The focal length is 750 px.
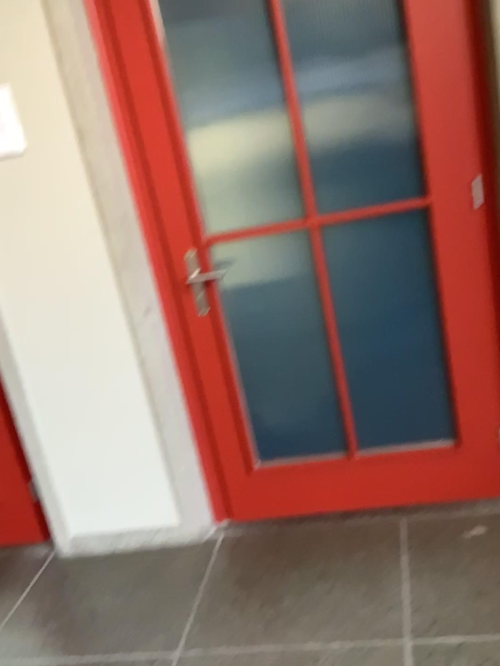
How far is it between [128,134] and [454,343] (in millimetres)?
1292

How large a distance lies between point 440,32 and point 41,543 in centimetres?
240

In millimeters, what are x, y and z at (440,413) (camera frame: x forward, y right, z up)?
(2633, 672, -286)

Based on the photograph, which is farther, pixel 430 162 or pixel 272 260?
pixel 272 260

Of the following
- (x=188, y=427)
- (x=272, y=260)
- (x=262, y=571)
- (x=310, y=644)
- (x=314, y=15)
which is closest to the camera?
(x=310, y=644)

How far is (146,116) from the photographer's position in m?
2.48

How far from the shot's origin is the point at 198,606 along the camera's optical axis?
2442 mm

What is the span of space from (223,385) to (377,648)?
41.9 inches

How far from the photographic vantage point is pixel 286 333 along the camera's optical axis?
3596 mm

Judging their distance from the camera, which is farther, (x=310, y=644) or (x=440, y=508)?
(x=440, y=508)

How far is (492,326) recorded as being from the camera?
8.25ft

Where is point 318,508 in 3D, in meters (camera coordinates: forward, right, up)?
(2.83, 0.26, -0.66)

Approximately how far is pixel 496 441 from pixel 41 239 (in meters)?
1.73

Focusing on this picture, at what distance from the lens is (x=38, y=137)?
2490 mm

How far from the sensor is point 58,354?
2.73 m

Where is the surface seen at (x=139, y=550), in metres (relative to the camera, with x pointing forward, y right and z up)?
(2.85, -0.42, -0.82)

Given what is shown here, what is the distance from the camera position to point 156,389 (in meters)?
2.69

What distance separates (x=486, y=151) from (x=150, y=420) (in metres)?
1.47

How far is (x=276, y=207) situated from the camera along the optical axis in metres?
3.48

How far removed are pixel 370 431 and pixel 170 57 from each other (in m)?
1.91

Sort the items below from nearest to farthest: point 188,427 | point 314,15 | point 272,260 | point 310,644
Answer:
point 310,644, point 314,15, point 188,427, point 272,260

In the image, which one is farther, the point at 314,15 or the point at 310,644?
the point at 314,15

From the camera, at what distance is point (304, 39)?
2352mm
